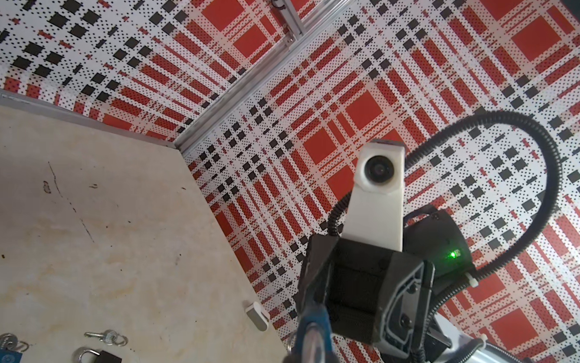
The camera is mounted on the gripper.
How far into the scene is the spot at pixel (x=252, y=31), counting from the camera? 72.9 cm
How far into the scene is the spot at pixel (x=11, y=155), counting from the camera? 46.2 cm
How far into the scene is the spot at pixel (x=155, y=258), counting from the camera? 55.5 cm
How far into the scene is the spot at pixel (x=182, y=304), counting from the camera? 53.9 cm
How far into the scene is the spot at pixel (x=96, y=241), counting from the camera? 48.2 cm
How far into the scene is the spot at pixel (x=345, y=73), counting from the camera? 77.2 cm
